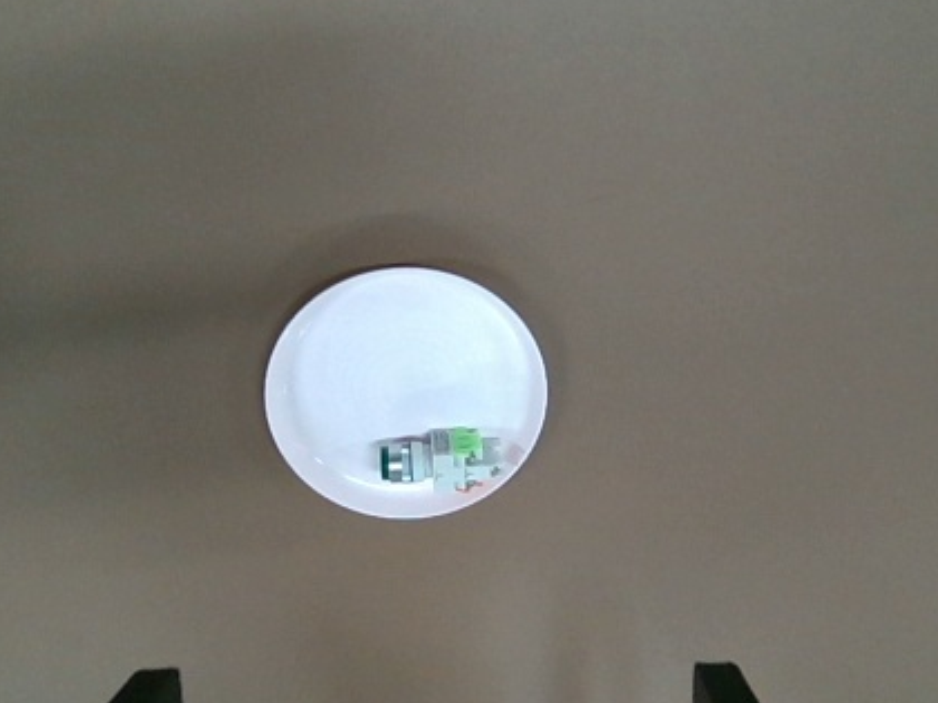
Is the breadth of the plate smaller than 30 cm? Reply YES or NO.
YES
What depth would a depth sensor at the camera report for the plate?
56.6 cm
